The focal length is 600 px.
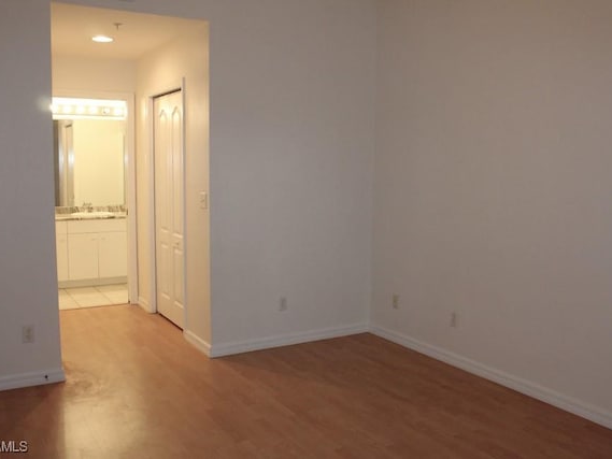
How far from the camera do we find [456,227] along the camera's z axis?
14.5 feet

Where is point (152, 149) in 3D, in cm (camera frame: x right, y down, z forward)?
(-148, -77, 576)

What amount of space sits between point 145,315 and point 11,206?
2273 millimetres

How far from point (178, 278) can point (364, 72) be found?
242 centimetres

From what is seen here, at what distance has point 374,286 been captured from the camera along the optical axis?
527 cm

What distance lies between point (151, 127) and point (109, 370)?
8.06 ft

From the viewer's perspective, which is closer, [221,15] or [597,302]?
[597,302]

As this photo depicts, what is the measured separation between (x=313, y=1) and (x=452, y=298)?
257 centimetres

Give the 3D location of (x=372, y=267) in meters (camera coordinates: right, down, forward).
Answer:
(0.59, 0.33, 5.28)

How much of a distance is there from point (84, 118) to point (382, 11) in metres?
3.93

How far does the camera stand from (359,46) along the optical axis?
503 centimetres

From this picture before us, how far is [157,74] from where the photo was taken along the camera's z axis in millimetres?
5395

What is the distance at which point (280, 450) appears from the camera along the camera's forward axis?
311cm

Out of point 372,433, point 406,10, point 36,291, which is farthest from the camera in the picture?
point 406,10

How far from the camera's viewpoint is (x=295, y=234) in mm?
4898

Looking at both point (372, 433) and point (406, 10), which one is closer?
point (372, 433)

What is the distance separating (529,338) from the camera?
153 inches

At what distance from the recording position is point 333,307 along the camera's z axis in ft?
16.9

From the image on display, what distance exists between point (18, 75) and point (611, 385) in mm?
4021

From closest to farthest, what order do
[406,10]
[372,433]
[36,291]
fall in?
[372,433] < [36,291] < [406,10]

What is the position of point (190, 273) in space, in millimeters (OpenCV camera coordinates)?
(-955, 366, 4954)

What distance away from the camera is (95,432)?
327 cm
